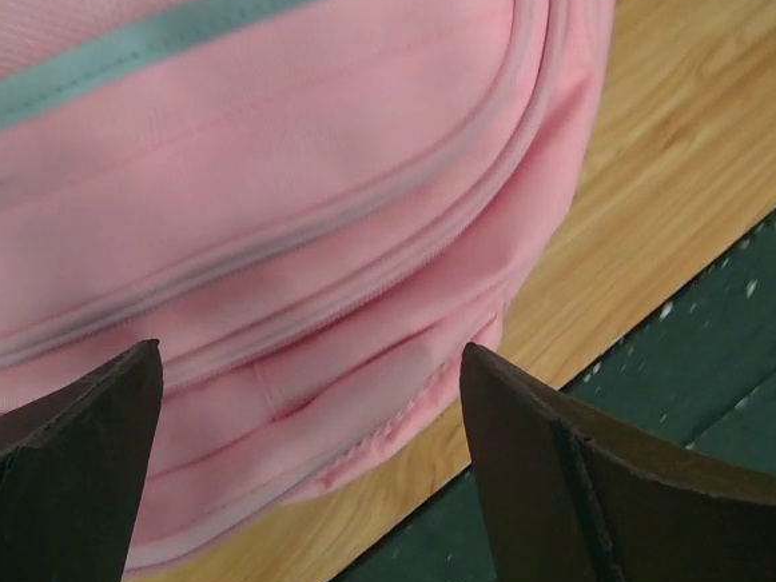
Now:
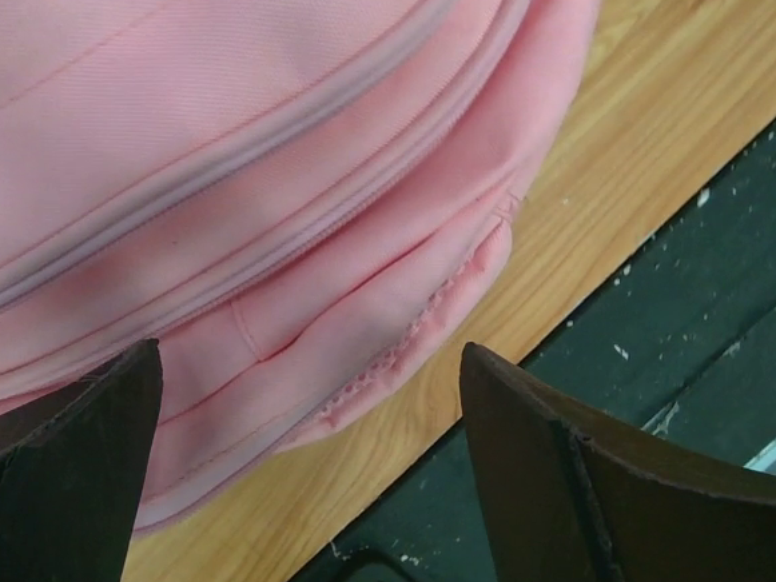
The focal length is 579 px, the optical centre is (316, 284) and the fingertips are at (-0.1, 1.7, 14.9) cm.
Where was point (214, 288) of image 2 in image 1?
[240, 351]
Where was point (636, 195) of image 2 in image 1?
[608, 302]
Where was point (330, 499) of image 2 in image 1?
[306, 560]
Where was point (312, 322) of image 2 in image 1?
[324, 390]
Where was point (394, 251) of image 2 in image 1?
[402, 334]
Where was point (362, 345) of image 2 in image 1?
[365, 413]
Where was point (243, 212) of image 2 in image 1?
[271, 291]
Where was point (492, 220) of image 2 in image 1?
[489, 316]
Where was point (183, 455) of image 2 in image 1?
[197, 500]
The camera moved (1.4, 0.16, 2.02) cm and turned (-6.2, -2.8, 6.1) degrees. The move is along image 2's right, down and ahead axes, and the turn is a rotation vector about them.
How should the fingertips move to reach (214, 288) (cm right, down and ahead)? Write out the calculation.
In image 1: (240, 351)
Lens distortion: small
With the camera's turn undone = (240, 351) rotated by (6.2, 2.8, -6.1) degrees = (273, 294)
Parallax in x = 273 − 214 = 59 px
Pixels from centre = 273 − 316 = -43 px
Depth = (focal length × move right − pixels from centre × move ahead) / parallax = (579 × 1.4 − (-43) × 2.02) / 59 = (810.6 − (-86.86)) / 59 = 897.46 / 59 = 15.2 cm
Right of the camera = (x − centre x) × depth / focal length = (214 − 316) × 15.2 / 579 = -2.7 cm
Down from the camera = (y − centre y) × depth / focal length = (288 − 284) × 15.2 / 579 = 0.1 cm
From the fingertips = (right, down, depth) − fingertips = (-2.7, 0.1, 15.2) − (-0.1, 1.7, 14.9) = (-2.6, -1.6, 0.3) cm
If I closed now, would that point be between the fingertips? maybe
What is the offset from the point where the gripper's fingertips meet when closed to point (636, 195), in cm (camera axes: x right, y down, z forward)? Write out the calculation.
In image 1: (608, 302)
Lens distortion: small, but the parallax is too slight for a reliable depth
Estimated depth ≈ 23.3 cm
Right of the camera = (x − centre x) × depth / focal length = (636 − 316) × 23.3 / 579 = 12.9 cm
Down from the camera = (y − centre y) × depth / focal length = (195 − 284) × 23.3 / 579 = -3.6 cm
From the fingertips = (right, down, depth) − fingertips = (12.9, -3.6, 23.3) − (-0.1, 1.7, 14.9) = (13.0, -5.3, 8.4) cm
If I closed now, would that point be between the fingertips? no
